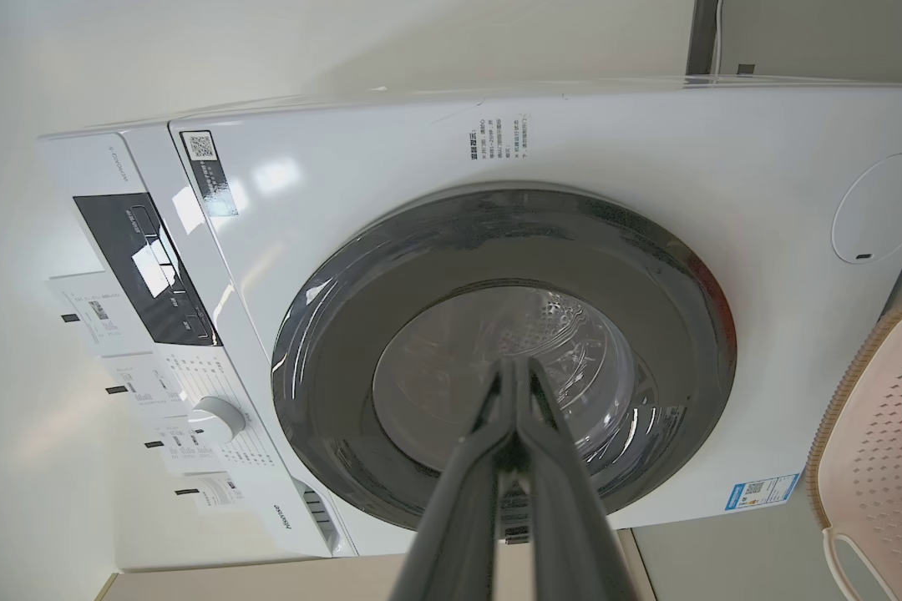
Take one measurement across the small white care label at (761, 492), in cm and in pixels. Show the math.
True span ≈ 9.5 cm
Endpoints: (729, 498), (794, 487)
Span in the image = √((794 − 729)² + (498 − 487)²) = 66 px
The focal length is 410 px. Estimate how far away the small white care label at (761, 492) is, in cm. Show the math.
Distance = focal length × true span / span in the image = 410 × 9.5 / 66 = 59.0 cm
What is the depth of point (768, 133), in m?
0.323
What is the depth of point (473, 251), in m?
0.326
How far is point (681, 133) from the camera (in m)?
0.321
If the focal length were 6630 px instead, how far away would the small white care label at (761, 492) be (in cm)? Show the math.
Distance = focal length × true span / span in the image = 6630 × 9.5 / 66 = 954.3 cm
